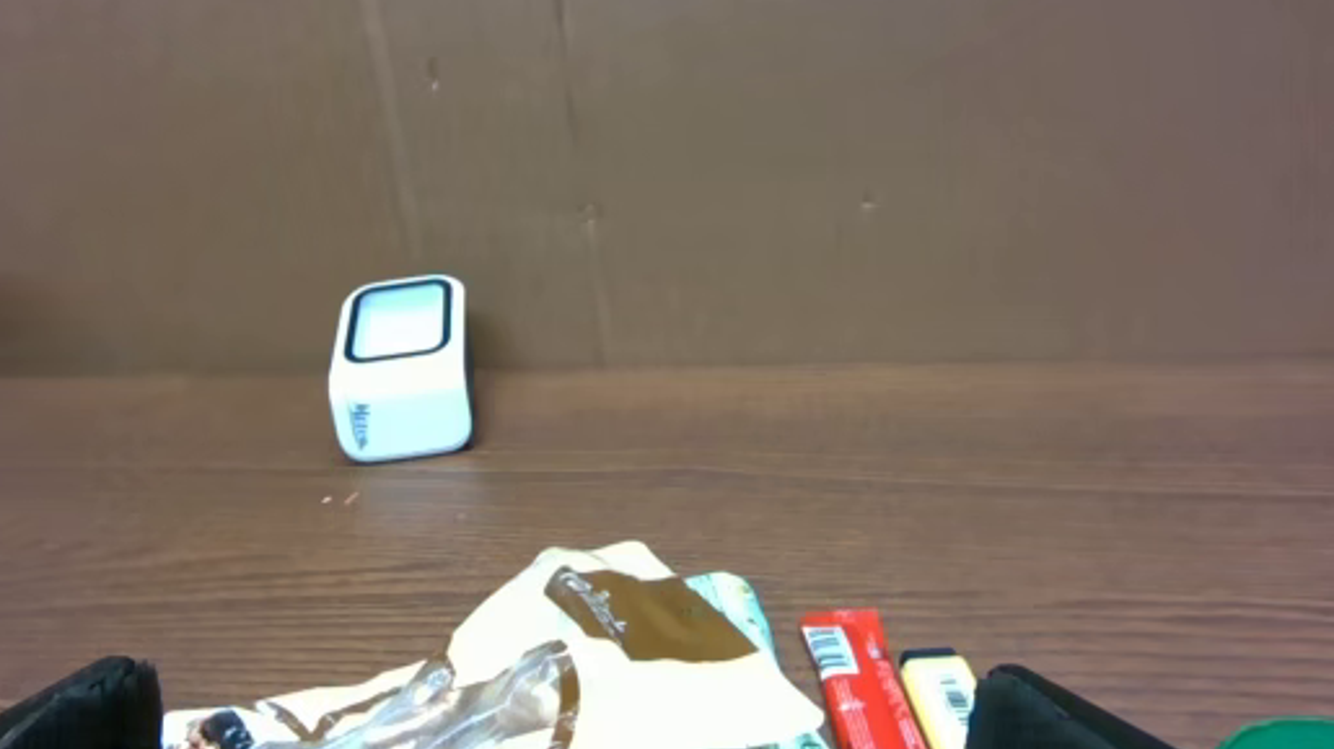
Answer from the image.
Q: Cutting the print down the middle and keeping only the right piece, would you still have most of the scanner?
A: No
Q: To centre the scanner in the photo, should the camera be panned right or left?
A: Left
